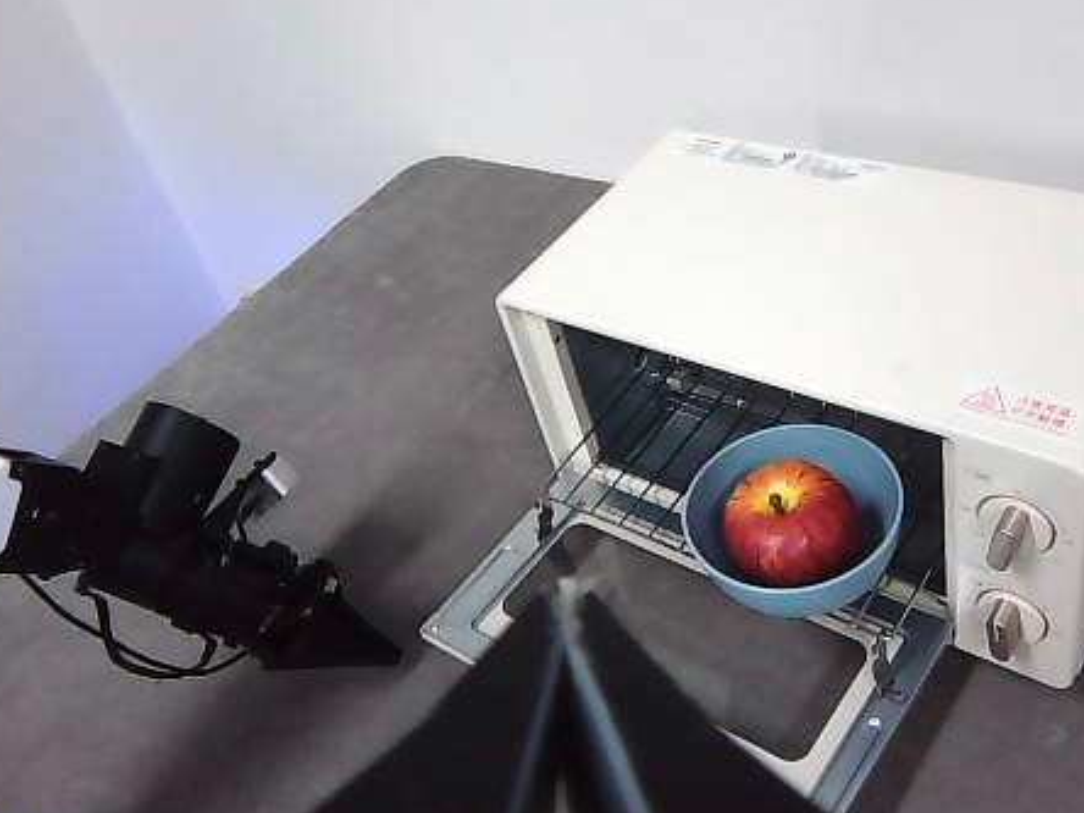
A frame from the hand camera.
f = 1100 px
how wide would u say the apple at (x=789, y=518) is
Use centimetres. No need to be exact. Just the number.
7
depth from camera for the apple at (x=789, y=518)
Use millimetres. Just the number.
579
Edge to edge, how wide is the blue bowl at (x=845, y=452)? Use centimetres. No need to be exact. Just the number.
12
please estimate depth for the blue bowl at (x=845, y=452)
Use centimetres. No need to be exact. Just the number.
62
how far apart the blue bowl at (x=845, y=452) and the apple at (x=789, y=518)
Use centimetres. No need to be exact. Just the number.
6
